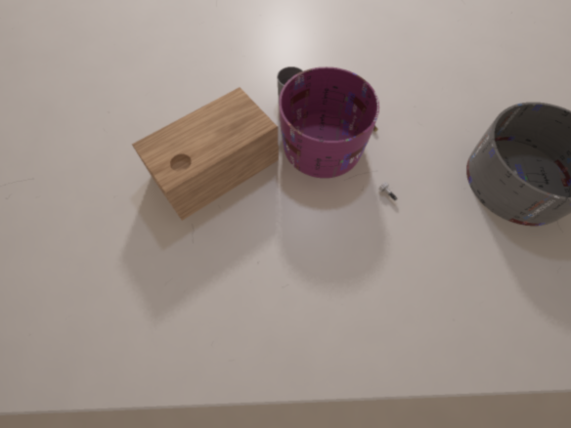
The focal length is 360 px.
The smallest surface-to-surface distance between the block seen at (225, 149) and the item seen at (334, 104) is 0.6 centimetres.
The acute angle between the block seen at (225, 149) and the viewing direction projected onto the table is 52°.
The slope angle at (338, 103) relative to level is 85°.
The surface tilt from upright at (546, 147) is 5°.
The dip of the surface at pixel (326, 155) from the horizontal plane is 88°.
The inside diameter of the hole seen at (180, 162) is 2.1 centimetres.
